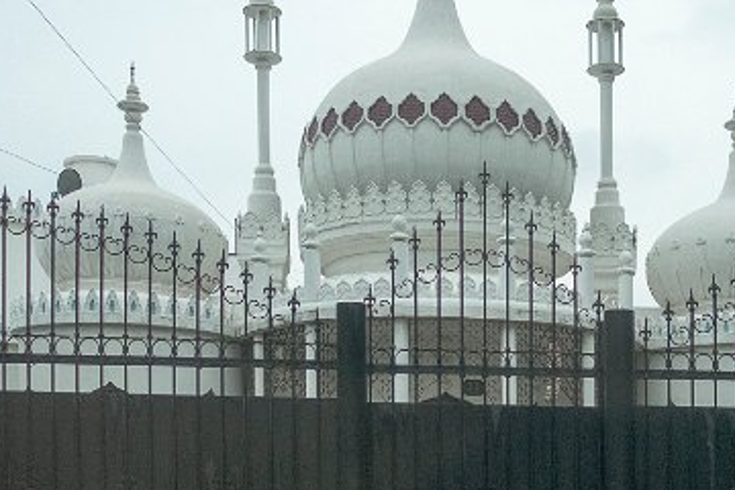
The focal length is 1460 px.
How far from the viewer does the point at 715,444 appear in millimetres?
7461

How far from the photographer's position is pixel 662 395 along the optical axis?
15.9 metres

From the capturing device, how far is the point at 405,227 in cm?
1740

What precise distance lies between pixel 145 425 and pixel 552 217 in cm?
1219

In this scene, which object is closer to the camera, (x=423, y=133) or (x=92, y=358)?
(x=92, y=358)

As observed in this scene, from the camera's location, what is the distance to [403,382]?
15983mm

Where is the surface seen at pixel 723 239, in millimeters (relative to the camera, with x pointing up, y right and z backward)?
(73, 4876, -19621)

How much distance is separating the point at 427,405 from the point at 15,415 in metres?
2.09

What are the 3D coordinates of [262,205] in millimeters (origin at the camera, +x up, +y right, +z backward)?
(586, -1541, -21770)

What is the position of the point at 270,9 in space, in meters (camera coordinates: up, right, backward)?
(3.51, -1.43, -22.00)

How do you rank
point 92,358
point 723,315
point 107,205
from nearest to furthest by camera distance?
1. point 92,358
2. point 723,315
3. point 107,205

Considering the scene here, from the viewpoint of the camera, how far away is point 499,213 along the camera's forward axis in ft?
60.7

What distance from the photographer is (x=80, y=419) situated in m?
7.51

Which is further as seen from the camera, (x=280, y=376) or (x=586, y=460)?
(x=280, y=376)

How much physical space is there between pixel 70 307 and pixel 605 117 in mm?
8366

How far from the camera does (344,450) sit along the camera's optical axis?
24.4ft

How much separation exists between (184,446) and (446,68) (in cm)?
1226

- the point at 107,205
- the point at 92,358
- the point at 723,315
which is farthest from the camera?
the point at 107,205

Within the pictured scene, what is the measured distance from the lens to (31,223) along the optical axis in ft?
23.4

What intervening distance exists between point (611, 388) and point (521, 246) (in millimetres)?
11151

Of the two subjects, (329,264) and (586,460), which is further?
(329,264)

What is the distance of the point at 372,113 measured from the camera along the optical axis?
19.1 metres

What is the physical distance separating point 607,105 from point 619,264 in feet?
11.0
